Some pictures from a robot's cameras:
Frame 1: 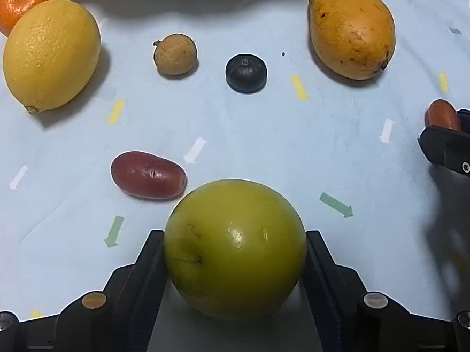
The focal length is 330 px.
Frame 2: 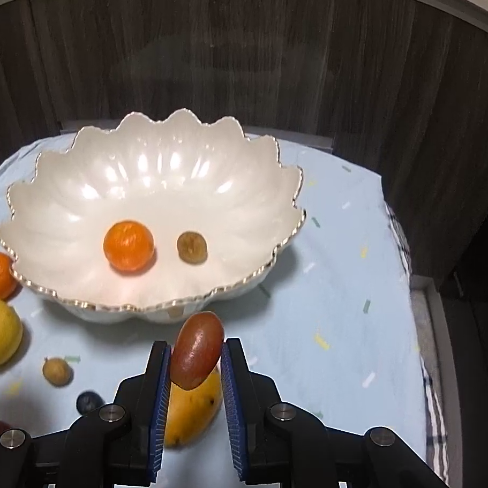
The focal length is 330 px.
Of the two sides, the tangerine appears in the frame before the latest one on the left.
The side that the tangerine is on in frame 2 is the left.
